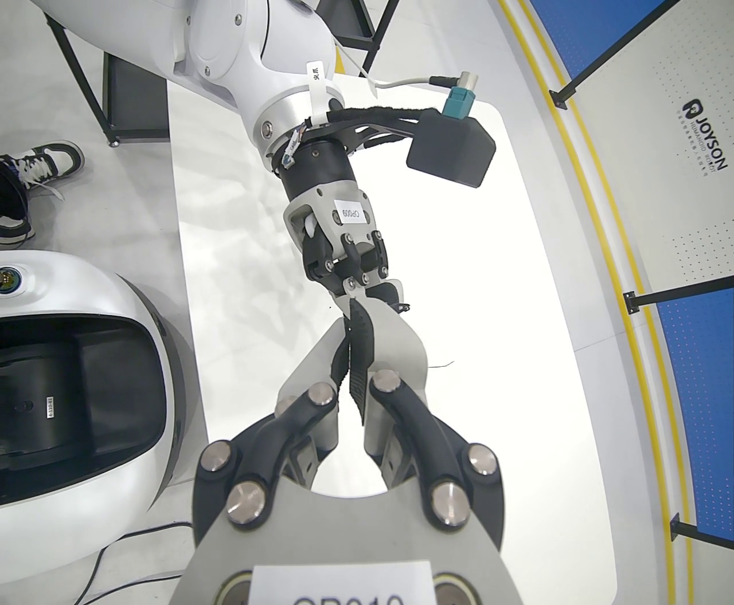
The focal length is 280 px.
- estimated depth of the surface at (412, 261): 40.6 cm
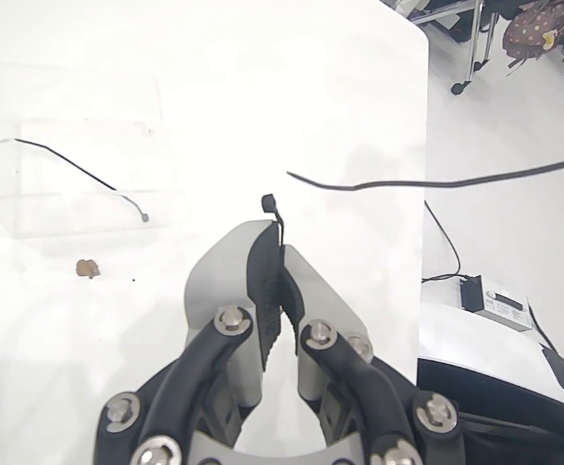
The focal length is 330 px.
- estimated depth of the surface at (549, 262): 151.3 cm
